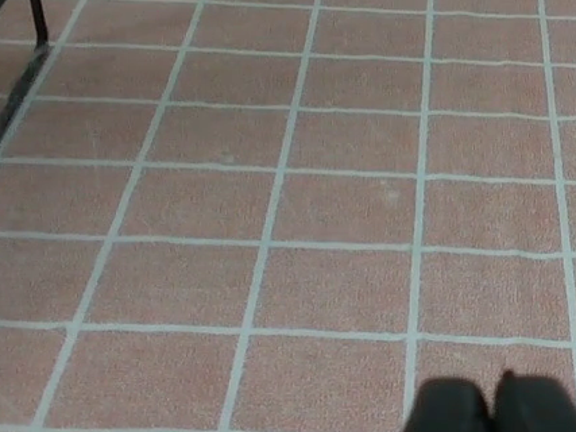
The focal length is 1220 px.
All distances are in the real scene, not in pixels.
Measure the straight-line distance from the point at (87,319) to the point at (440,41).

approx 204 mm

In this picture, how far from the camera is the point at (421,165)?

437 mm, roughly.

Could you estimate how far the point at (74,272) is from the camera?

398 mm, roughly.

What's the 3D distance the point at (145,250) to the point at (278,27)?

Estimated: 150 mm.

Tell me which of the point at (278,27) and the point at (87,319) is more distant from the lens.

The point at (278,27) is further.

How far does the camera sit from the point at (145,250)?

Around 405 mm.

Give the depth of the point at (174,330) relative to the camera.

It's about 375 mm away.

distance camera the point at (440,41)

That's 506 mm.

